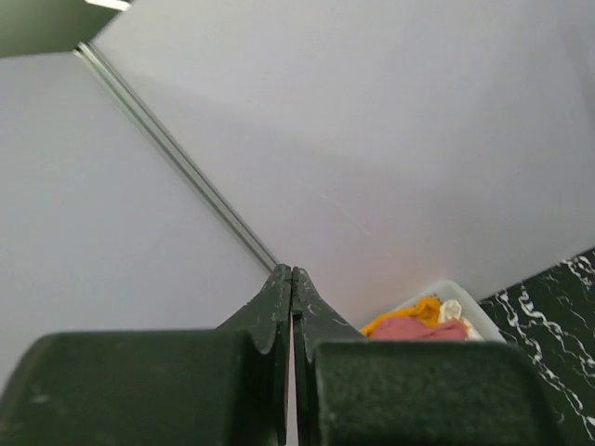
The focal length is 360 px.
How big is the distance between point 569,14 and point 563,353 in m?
0.590

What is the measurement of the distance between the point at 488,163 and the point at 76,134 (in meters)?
0.748

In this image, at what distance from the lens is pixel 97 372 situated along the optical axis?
0.032 meters

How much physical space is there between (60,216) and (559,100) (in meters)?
0.847

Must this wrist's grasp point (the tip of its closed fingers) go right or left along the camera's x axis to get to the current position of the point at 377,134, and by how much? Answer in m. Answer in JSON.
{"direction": "right", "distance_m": 0.155}

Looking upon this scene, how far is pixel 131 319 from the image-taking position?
489 mm

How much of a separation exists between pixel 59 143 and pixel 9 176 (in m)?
0.108

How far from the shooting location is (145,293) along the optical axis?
0.528 meters

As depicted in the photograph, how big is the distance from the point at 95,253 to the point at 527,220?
0.817 m

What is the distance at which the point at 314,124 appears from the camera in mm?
700

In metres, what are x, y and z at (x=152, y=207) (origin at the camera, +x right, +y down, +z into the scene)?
(-0.256, -0.033, 0.635)

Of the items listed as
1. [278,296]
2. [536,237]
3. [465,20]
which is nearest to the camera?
[278,296]

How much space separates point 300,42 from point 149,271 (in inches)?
18.37

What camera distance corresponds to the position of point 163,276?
0.569m

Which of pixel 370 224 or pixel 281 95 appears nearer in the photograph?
pixel 281 95

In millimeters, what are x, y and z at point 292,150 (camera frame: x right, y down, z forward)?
(-13, -151, 726)

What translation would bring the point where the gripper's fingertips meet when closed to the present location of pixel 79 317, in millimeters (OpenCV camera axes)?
(-264, 91, 285)

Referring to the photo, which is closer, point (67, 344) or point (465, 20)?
point (67, 344)

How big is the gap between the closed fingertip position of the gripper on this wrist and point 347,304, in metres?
0.768

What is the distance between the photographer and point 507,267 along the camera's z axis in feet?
2.696

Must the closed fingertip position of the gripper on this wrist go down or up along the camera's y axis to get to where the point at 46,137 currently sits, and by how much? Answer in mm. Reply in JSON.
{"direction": "up", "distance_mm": 151}

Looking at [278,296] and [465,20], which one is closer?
[278,296]

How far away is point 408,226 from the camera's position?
787 mm

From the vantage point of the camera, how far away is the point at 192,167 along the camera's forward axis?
0.742 m

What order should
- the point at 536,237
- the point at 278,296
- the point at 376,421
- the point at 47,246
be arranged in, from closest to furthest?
1. the point at 376,421
2. the point at 278,296
3. the point at 47,246
4. the point at 536,237

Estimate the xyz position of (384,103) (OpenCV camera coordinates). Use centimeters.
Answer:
(16.0, -23.0, 67.7)

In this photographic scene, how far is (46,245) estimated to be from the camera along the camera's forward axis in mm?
448
